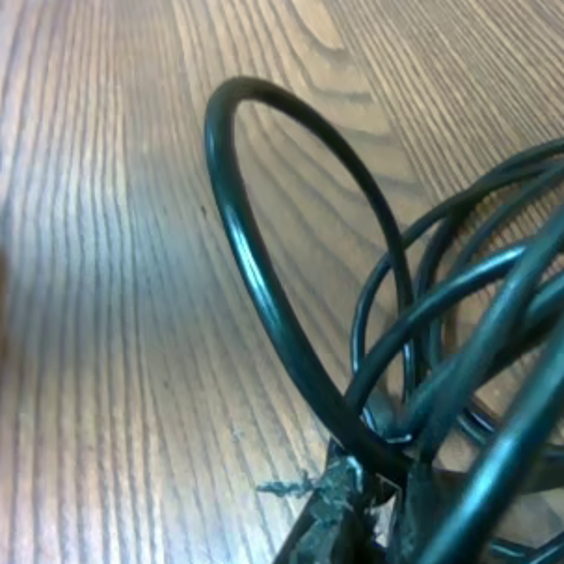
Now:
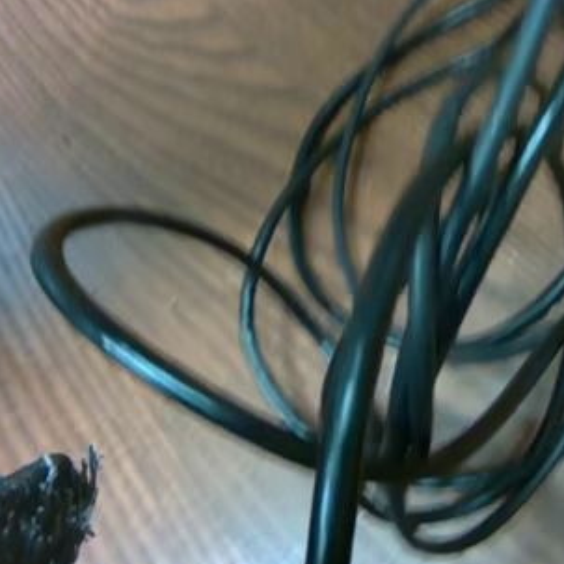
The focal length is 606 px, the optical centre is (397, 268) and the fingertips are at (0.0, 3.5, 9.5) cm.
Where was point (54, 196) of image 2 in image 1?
[169, 262]
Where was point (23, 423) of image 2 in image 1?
[38, 493]
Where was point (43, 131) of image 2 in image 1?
[187, 192]
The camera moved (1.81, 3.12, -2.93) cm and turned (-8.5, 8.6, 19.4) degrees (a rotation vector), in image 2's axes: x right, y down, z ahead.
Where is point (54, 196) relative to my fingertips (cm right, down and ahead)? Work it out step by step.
Same point in image 1: (169, 262)
Lens distortion: small
Corrected for the turn = (169, 262) rotated by (8.5, -8.6, -19.4) degrees = (55, 268)
Disparity in y = 268 − 196 = 72 px
Pixels from centre = 268 − 268 = 0 px
Depth = (focal length × move down − pixels from centre × move ahead) / disparity = (606 × 3.12 − 0 × (-2.93)) / 72 = (1890.72 − 0) / 72 = 1890.72 / 72 = 26.3 cm
Right of the camera ≈ -15.1 cm
Down from the camera ≈ -3.2 cm
Offset = (right, down, depth) − fingertips = (-15.1, -3.2, 26.3) − (0.0, 3.5, 9.5) = (-15.1, -6.7, 16.8) cm
Between the fingers? no
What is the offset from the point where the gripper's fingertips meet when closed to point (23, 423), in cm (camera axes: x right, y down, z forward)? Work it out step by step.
Same point in image 1: (38, 493)
Lens distortion: small
Corrected for the turn = (38, 493) rotated by (8.5, -8.6, -19.4) degrees = (19, 536)
Disparity in y = 536 − 423 = 113 px
Pixels from centre = 536 − 268 = 268 px
Depth = (focal length × move down − pixels from centre × move ahead) / disparity = (606 × 3.12 − 268 × (-2.93)) / 113 = (1890.72 − (-785.24)) / 113 = 2675.96 / 113 = 23.7 cm
Right of the camera ≈ -14.8 cm
Down from the camera ≈ 6.1 cm
Offset = (right, down, depth) − fingertips = (-14.8, 6.1, 23.7) − (0.0, 3.5, 9.5) = (-14.8, 2.6, 14.2) cm
Between the fingers? no
